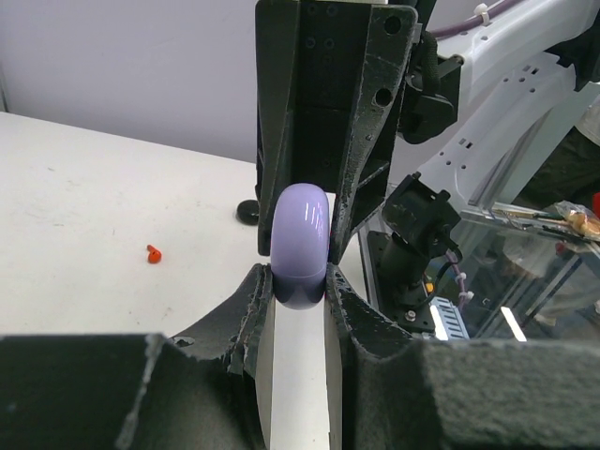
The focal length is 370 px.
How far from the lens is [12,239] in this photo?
0.438 m

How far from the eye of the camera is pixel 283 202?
0.132 metres

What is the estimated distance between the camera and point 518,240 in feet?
2.373

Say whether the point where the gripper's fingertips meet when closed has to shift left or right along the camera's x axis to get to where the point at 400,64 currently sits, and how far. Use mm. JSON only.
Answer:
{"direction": "right", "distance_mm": 46}

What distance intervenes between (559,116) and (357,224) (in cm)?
71.8

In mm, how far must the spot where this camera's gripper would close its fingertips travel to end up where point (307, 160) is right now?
88

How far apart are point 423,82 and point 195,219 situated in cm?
37.8

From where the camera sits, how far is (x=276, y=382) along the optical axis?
362 mm

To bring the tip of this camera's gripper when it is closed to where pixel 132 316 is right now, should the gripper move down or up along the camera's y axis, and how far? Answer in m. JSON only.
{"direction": "down", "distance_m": 0.075}

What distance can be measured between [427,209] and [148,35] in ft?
1.885

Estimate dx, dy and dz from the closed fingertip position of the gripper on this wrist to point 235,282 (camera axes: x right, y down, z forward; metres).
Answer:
(-0.081, 0.049, 0.312)

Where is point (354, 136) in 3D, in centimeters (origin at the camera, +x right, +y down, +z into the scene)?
(2.4, -4.1, 16.5)

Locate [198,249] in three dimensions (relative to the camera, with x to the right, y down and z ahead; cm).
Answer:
(-13.7, 2.8, 49.5)

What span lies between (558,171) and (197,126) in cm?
166.5

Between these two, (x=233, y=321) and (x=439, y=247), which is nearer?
(x=233, y=321)

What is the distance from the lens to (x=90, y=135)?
2.262ft

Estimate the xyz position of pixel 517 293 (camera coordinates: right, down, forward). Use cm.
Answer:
(34.1, 10.3, 57.4)

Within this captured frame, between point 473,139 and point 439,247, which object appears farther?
point 439,247

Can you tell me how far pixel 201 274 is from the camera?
1.510 feet

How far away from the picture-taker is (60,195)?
0.527 m

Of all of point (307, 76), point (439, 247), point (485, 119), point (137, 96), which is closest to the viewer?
point (307, 76)

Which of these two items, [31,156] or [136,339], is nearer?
[136,339]

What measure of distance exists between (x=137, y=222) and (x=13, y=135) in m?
0.335

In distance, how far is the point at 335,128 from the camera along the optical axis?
20.3cm

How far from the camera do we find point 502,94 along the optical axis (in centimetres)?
41.6

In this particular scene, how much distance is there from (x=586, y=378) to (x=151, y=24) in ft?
2.528

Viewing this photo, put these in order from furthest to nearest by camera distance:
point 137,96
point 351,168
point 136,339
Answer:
point 137,96 → point 351,168 → point 136,339
